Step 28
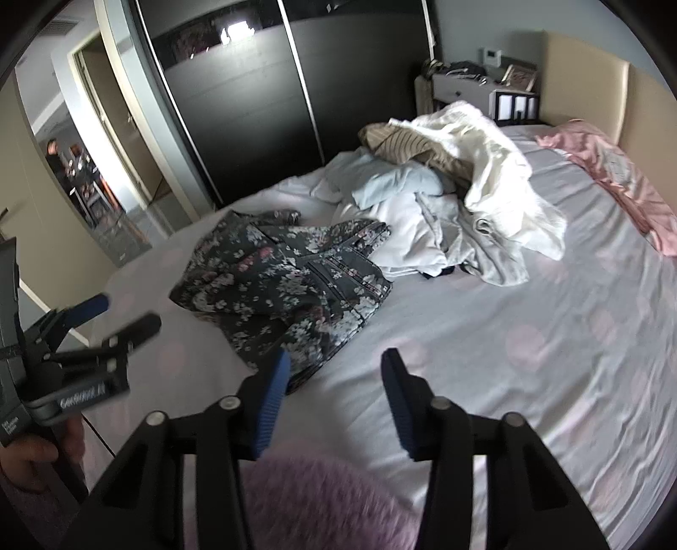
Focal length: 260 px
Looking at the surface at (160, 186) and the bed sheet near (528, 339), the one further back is the surface at (160, 186).
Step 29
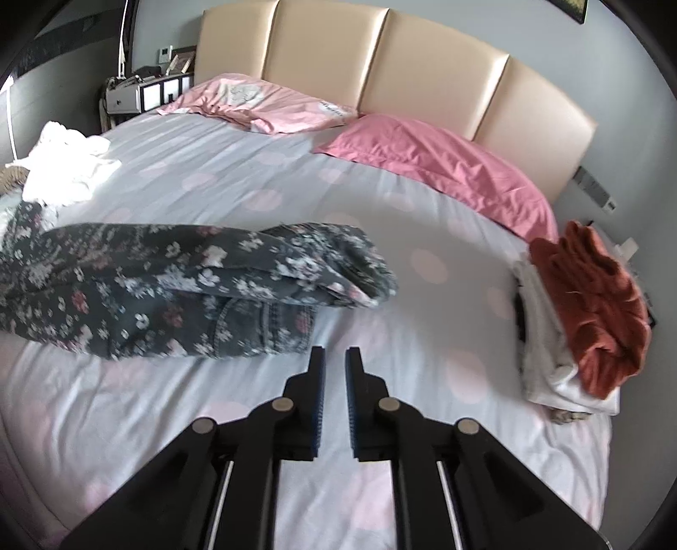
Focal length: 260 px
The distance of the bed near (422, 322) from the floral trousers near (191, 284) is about 0.271 metres.
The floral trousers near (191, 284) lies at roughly 0.194 metres from the camera.
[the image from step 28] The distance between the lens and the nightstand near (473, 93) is 0.734 metres.
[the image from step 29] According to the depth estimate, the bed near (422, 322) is 0.324 metres from the camera.
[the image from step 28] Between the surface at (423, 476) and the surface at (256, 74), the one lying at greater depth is the surface at (256, 74).
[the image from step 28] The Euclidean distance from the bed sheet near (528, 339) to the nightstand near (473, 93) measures 1.027 metres.
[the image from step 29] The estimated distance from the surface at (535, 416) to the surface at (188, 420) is 0.433 metres.
